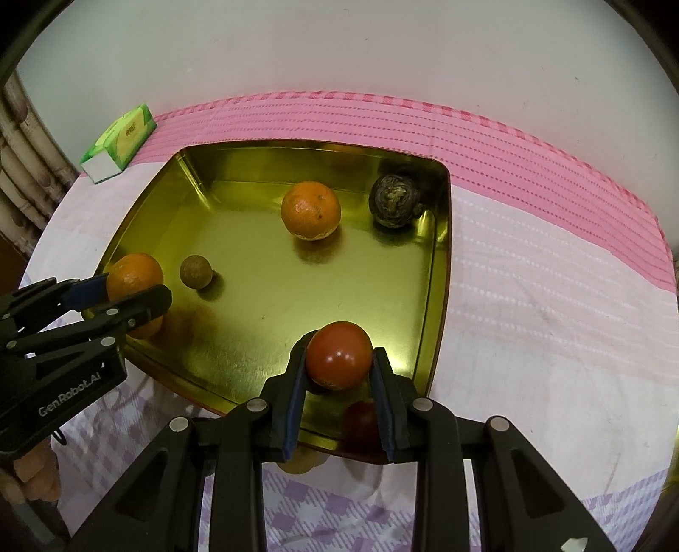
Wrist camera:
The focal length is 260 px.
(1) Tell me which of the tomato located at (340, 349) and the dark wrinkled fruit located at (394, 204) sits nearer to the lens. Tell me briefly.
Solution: The tomato, I think.
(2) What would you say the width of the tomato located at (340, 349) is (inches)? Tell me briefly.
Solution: 1.1 inches or so.
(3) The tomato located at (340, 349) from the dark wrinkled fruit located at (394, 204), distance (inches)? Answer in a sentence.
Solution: That's roughly 4.2 inches.
